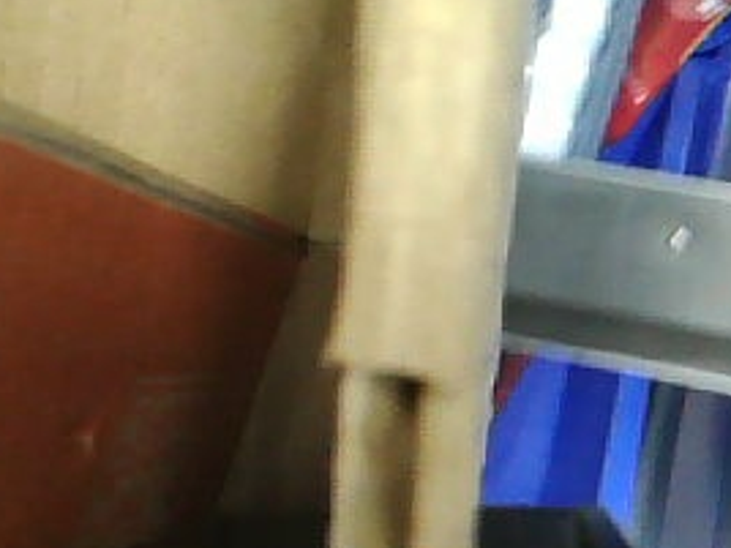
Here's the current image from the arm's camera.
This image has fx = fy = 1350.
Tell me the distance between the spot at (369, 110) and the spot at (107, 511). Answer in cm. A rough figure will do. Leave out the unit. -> 6
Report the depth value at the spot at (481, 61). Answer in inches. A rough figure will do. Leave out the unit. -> 3
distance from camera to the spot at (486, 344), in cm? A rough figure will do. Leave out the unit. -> 8
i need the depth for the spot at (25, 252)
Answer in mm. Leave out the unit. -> 100
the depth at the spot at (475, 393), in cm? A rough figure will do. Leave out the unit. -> 8
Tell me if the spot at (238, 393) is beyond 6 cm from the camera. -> Yes.
